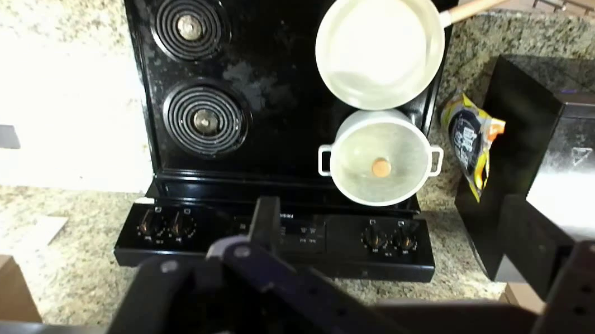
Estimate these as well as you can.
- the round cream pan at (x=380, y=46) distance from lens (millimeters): 967
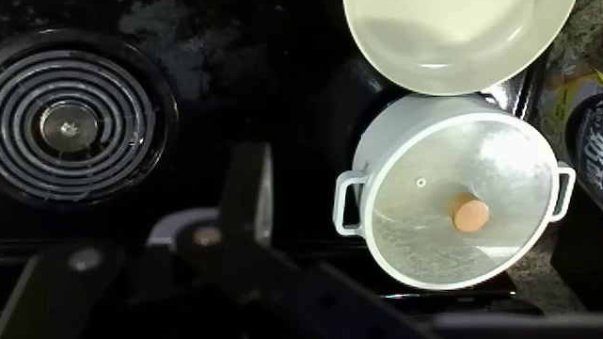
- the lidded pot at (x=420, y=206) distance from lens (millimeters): 830
